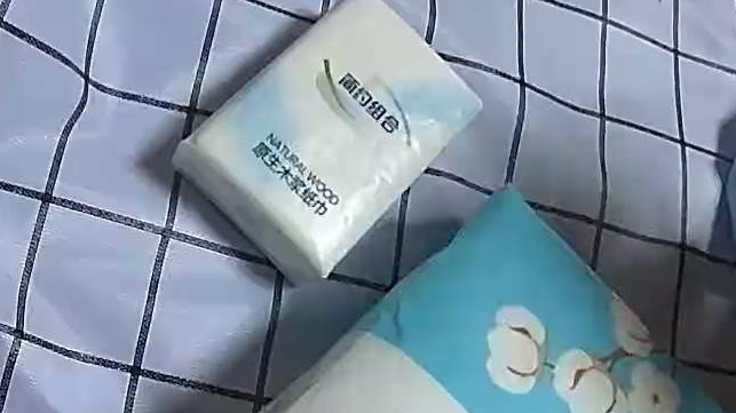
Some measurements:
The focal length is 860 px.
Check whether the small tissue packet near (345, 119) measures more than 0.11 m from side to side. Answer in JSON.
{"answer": false}
